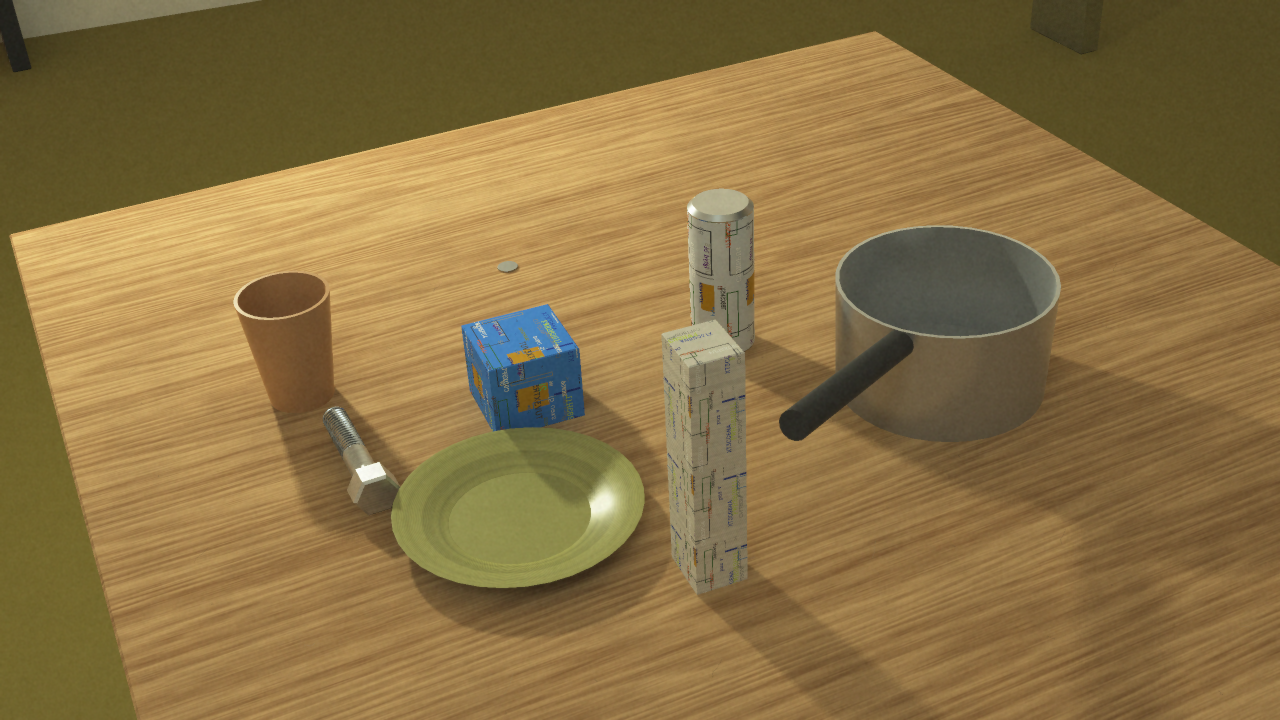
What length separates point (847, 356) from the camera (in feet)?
3.847

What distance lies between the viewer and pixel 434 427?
1.200 m

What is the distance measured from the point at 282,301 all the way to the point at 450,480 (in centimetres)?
22.9

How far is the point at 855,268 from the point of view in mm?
1222

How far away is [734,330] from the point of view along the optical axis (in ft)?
4.083

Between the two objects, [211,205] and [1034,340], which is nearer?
[1034,340]

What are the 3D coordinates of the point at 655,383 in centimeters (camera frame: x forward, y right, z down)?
(123.7, 1.3, 1.9)

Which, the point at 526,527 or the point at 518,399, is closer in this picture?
the point at 526,527

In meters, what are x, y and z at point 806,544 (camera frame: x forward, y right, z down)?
(1.062, 0.116, 0.129)

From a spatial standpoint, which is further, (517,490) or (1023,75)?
(1023,75)

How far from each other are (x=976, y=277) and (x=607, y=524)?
0.393m

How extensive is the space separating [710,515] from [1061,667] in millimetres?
239

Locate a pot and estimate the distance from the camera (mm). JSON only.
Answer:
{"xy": [935, 368], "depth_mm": 1116}

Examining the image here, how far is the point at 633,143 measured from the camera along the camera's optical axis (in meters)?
1.613

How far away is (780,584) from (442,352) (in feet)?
1.320

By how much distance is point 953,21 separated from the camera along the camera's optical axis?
405.3cm

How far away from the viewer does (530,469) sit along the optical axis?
1140 millimetres

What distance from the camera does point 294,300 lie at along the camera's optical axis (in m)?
1.234

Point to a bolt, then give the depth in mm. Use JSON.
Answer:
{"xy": [365, 473], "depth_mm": 1103}
